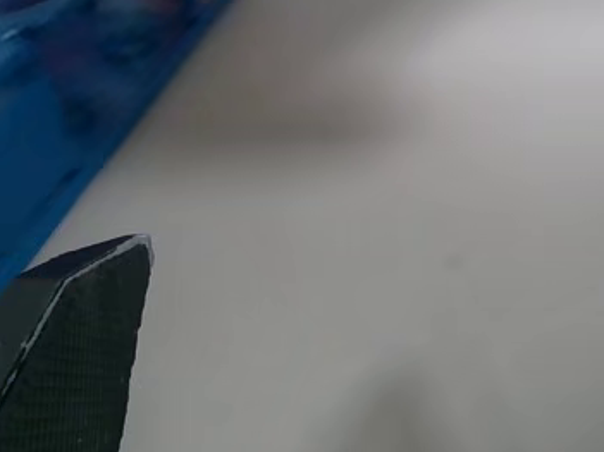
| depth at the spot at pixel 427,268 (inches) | 6.0 |
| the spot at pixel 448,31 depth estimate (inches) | 8.1 |
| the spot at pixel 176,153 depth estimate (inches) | 7.1 |
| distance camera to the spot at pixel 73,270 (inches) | 3.1 |
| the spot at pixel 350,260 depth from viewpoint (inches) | 6.1 |
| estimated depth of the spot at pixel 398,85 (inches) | 7.6 |
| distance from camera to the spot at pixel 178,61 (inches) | 7.9 |
